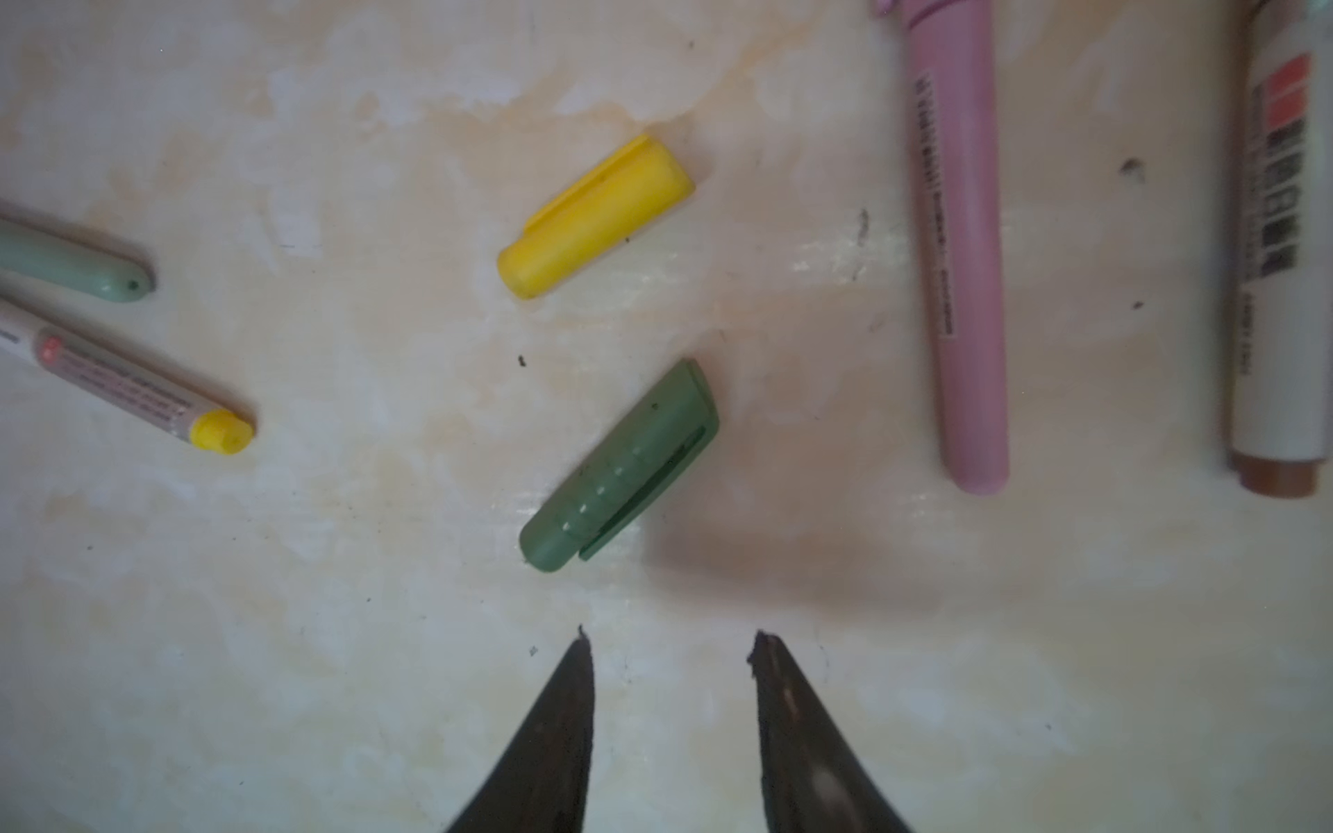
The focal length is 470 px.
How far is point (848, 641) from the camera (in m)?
0.11
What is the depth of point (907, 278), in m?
0.09
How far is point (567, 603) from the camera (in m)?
0.12
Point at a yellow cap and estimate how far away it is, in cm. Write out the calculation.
Position in the image: (596, 216)
Edges: (501, 276), (675, 158)
Span in the image = √((675 − 501)² + (276 − 158)²) = 210 px
Actual span ≈ 4.1 cm
Depth = focal length × actual span ÷ span in the image = 470 × 4.1 ÷ 210 = 9.2 cm
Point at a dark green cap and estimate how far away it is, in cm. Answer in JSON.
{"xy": [620, 469], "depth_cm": 10.1}
